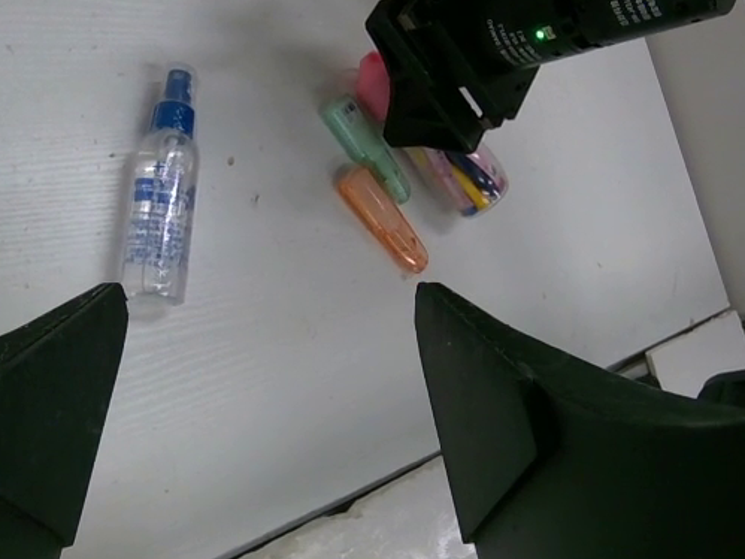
To approach the bottle @ 167,156 from its side facing away from the gripper, should you come in from the left or right, in the camera's view?
left
Which direction, right or left, must x grow across the image so that the bottle @ 167,156 gets a smaller x than the pink cap @ 372,87?
right
